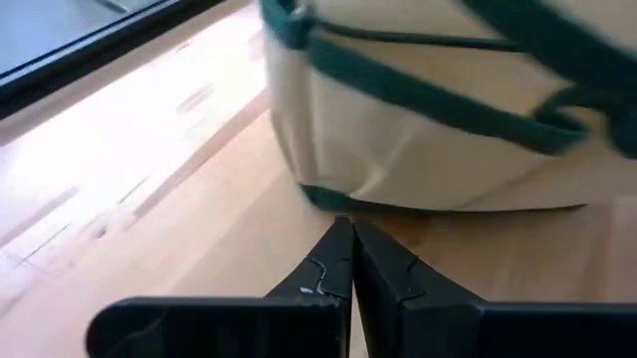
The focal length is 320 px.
> Work out how far point (x=366, y=335) is from point (x=131, y=305). [cm] A rough figure will do.
6 centimeters
> Work out how far point (x=366, y=335) is from the camera's viewpoint. [cm] A rough figure will do.
8 centimeters
> How far is point (x=40, y=135) away from point (x=389, y=341) (cm)? A rough figure will do.
25 centimeters
> Compare the depth of point (x=425, y=311) and point (x=40, y=135). Which is farther?
point (x=40, y=135)
> Need to know how much deeper point (x=35, y=132) is than point (x=389, y=341). [cm] A rough figure will do.
15 centimeters
> What's the z-distance of point (x=131, y=305) from the camera (cm)? A rough figure will do.
3 centimeters
> Give me the range from the camera to point (x=48, y=240). [cm] A rough figure will do.
17 centimeters
